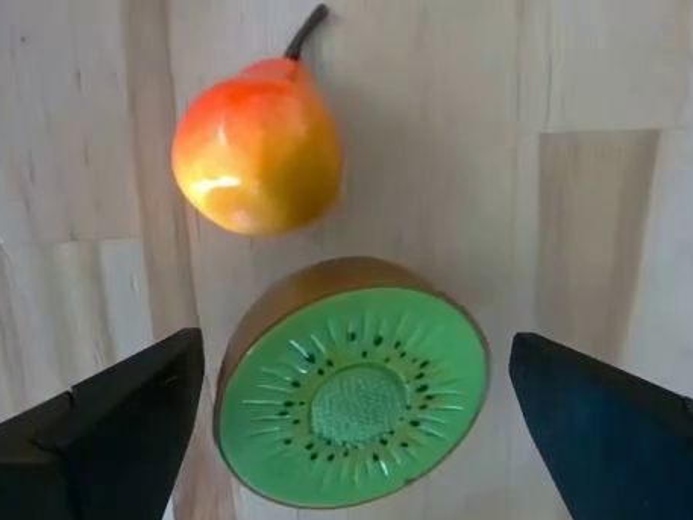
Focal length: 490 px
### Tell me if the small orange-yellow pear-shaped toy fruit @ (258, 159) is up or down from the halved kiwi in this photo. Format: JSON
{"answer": "up"}

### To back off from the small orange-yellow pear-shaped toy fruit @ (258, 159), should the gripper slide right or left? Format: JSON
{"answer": "right"}

